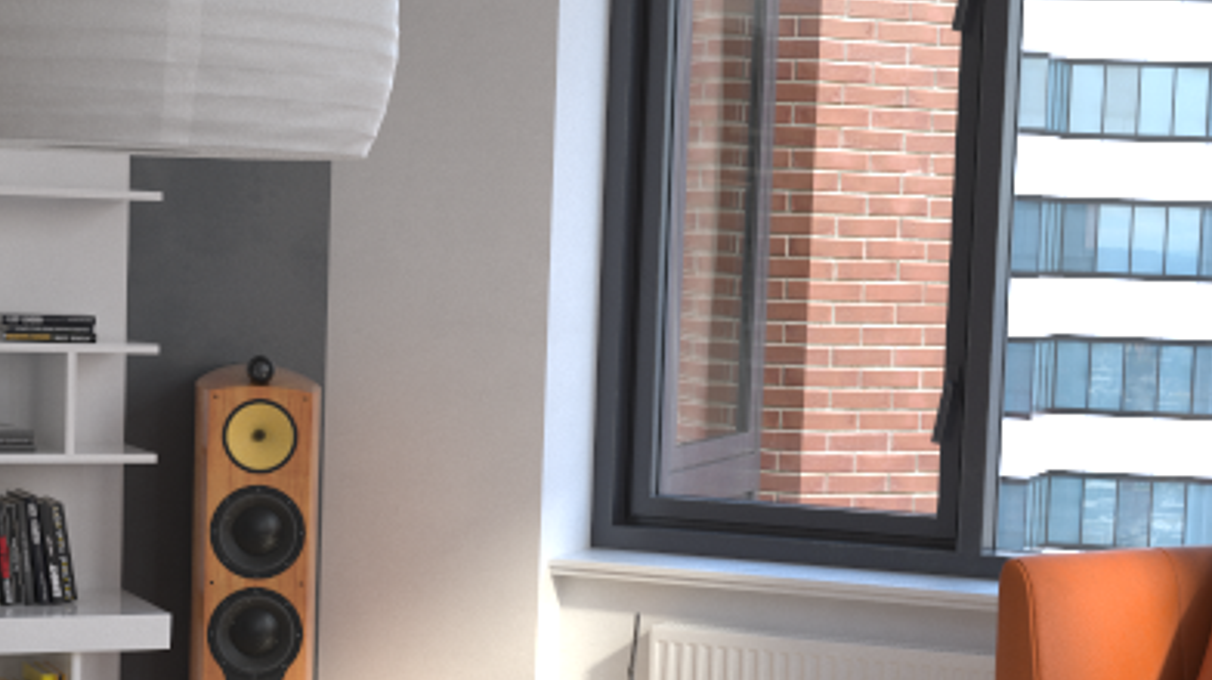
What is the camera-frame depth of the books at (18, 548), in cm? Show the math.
Opposite edges: (17, 491), (23, 604)
True span across the view ≈ 26.2 cm
Apparent span = √((23 - 17)² + (604 - 491)²) = 113 px
Focal length ≈ 2740 px
Distance = focal length × true span / apparent span = 2740 × 26.2 / 113 = 635.3 cm
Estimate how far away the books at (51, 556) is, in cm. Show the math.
Opposite edges: (46, 495), (59, 603)
True span across the view ≈ 25.1 cm
Apparent span = √((59 - 46)² + (603 - 495)²) = 109 px
Distance = focal length × true span / apparent span = 2740 × 25.1 / 109 = 631.0 cm
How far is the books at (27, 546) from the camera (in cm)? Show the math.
Opposite edges: (25, 491), (34, 602)
True span across the view ≈ 25.8 cm
Apparent span = √((34 - 25)² + (602 - 491)²) = 111 px
Distance = focal length × true span / apparent span = 2740 × 25.8 / 111 = 636.9 cm
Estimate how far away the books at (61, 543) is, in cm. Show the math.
Opposite edges: (50, 496), (69, 603)
True span across the view ≈ 25.3 cm
Apparent span = √((69 - 50)² + (603 - 496)²) = 109 px
Distance = focal length × true span / apparent span = 2740 × 25.3 / 109 = 636.0 cm
